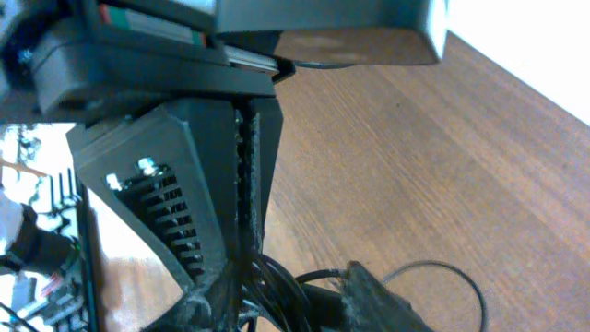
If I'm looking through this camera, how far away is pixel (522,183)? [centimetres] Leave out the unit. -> 39.0
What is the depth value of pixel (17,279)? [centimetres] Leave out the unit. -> 47.5
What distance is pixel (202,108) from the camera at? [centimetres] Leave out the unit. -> 8.2
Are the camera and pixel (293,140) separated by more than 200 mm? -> Yes.
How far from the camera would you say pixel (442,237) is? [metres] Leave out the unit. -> 0.383
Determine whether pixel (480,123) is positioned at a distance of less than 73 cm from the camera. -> Yes.
